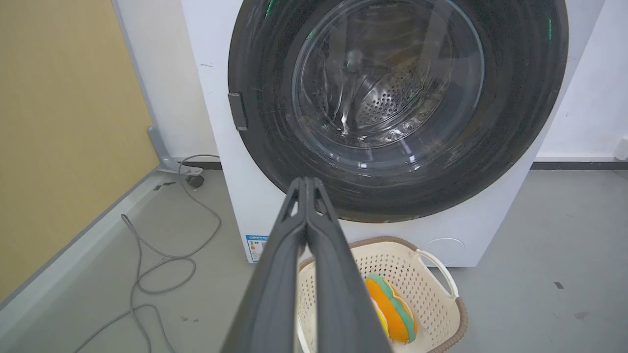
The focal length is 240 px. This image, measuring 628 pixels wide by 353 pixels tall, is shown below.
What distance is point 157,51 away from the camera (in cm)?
86.4

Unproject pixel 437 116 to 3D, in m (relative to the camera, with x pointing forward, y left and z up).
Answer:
(0.441, -0.233, 0.100)

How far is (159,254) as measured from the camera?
0.75 metres

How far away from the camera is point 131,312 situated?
596 millimetres

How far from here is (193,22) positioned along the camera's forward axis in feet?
1.15

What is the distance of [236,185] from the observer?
515 mm

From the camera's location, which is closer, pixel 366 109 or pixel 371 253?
pixel 366 109

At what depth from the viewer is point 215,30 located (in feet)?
1.17

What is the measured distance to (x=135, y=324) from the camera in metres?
0.57

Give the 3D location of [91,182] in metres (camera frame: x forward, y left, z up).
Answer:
(0.759, 0.719, -0.037)

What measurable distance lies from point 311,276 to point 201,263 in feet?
1.26

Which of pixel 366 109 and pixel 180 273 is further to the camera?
pixel 180 273

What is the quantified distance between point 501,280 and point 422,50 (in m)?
0.63

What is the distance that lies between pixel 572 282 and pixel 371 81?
766 millimetres

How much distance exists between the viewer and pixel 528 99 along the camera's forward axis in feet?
1.12

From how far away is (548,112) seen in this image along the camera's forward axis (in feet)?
1.12

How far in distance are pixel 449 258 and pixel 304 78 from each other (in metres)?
0.56

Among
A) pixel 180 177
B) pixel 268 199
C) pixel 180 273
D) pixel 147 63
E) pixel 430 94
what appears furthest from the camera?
pixel 180 177

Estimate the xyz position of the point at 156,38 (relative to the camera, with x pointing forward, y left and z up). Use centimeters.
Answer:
(84.0, 56.0, 47.8)

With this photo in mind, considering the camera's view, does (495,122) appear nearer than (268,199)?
Yes

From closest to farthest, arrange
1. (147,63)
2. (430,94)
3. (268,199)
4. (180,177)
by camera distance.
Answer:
(430,94) → (268,199) → (147,63) → (180,177)

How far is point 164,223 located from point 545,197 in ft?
4.71

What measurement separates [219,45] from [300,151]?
0.22 metres
